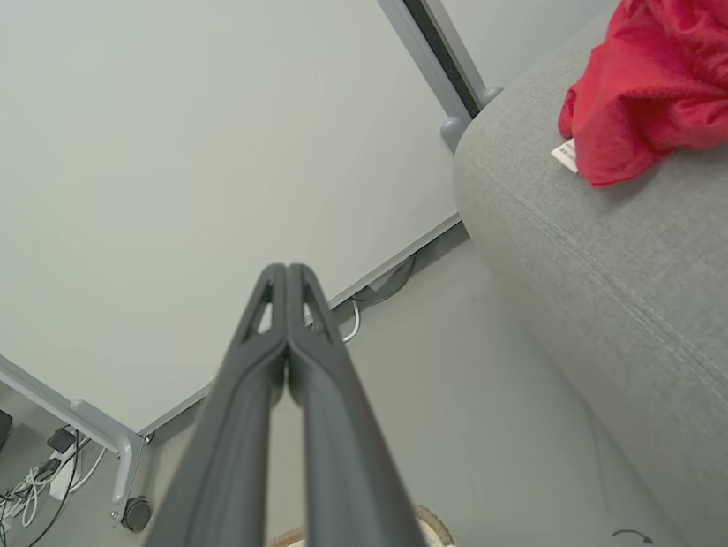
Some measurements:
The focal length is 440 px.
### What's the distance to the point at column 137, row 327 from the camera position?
32.2 in

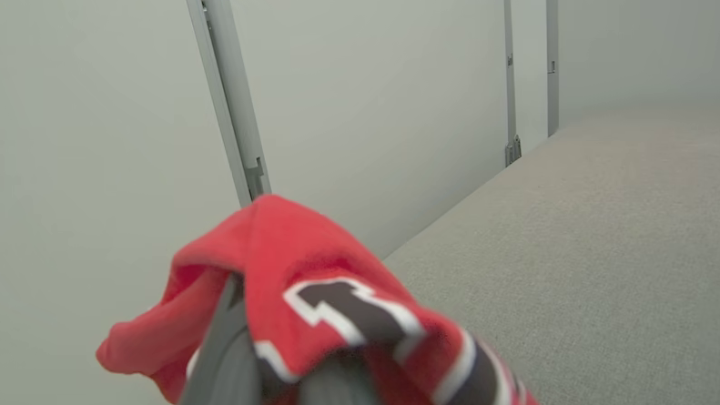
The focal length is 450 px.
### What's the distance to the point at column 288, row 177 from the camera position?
32.6 in

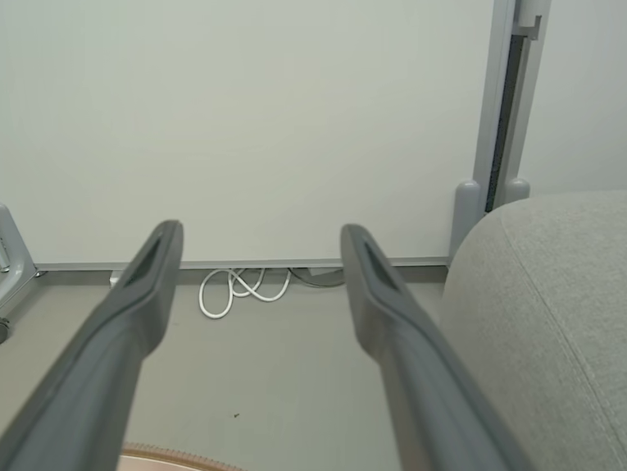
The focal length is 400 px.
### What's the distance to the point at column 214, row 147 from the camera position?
28.0 in

